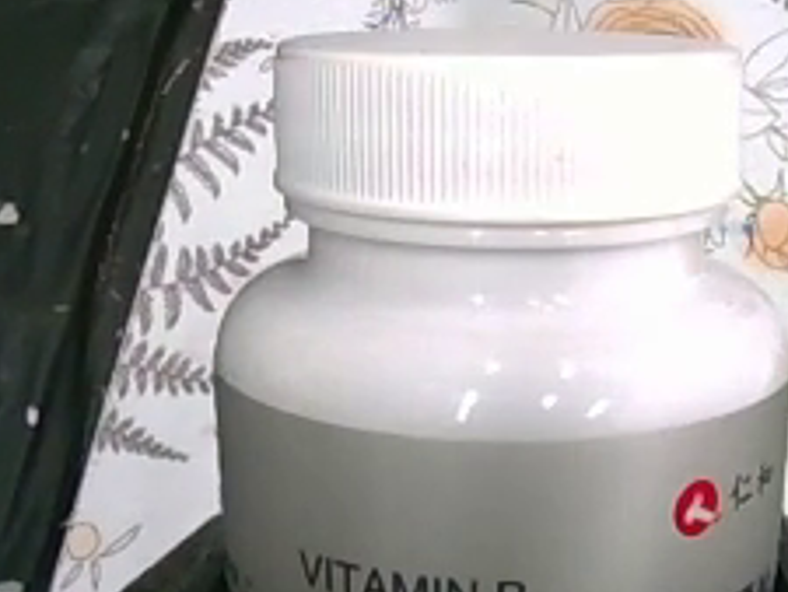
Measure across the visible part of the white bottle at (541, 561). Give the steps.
Actual size ≈ 4.6 cm
Edges: (224, 548), (774, 571)
Apparent size = sqrt((774 - 224)^2 + (571 - 548)^2) = 550 px
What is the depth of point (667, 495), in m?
0.104
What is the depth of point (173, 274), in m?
0.340
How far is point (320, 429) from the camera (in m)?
0.103
